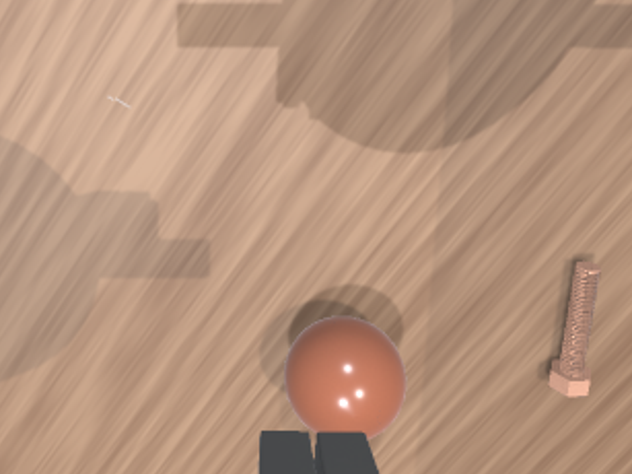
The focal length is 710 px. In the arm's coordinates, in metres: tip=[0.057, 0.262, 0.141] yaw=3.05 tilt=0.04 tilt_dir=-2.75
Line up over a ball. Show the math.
Ball: at (344, 378)
Where the gripper would land: (252, 174)
Error right in the image ≈ 0.028 m
Error up in the image ≈ -0.053 m
Image right, in the arm's axes = (cos(yaw), sin(yaw)) = (cos(3.05), sin(3.05)) = (-0.996, 0.091)
Image up, in the arm's axes = (-sin(yaw), cos(yaw)) = (-0.091, -0.996)
Move = error right × image right + error up × image up = 0.028 × (-0.996, 0.091) + (-0.053) × (-0.091, -0.996) = (-0.023, 0.055) m
New position = tip + move = (0.057, 0.262) + (-0.023, 0.055) = (0.034, 0.317) m
Distance to move = √((-0.023)² + 0.055²) = 0.060 m
Lined up already (within 0.02 m)? 0.060 ≥ 0.02, so no
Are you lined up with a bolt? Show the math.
Bolt: at (575, 334)
Where the gripper would land: (252, 174)
Error right in the image ≈ 0.112 m
Error up in the image ≈ -0.055 m
Image right, in the arm's axes = (cos(yaw), sin(yaw)) = (cos(3.05), sin(3.05)) = (-0.996, 0.091)
Image up, in the arm's axes = (-sin(yaw), cos(yaw)) = (-0.091, -0.996)
Move = error right × image right + error up × image up = 0.112 × (-0.996, 0.091) + (-0.055) × (-0.091, -0.996) = (-0.107, 0.065) m
New position = tip + move = (0.057, 0.262) + (-0.107, 0.065) = (-0.050, 0.327) m
Distance to move = √((-0.107)² + 0.065²) = 0.125 m
Lined up (within 0.02 m)? 0.125 ≥ 0.02, so no
